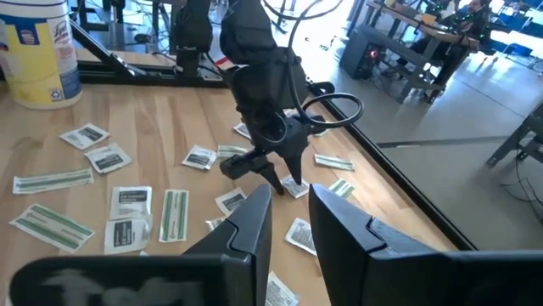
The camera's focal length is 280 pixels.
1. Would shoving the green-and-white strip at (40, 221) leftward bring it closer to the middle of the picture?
no
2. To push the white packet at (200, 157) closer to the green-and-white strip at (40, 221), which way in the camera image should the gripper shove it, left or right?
left
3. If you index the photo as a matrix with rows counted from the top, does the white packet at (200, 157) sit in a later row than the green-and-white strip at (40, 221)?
no
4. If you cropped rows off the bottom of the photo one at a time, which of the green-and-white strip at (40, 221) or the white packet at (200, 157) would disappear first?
the green-and-white strip
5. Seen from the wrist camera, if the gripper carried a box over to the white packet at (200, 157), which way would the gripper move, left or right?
left
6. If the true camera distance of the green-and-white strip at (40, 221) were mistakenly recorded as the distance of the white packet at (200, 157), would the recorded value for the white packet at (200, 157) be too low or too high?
too low
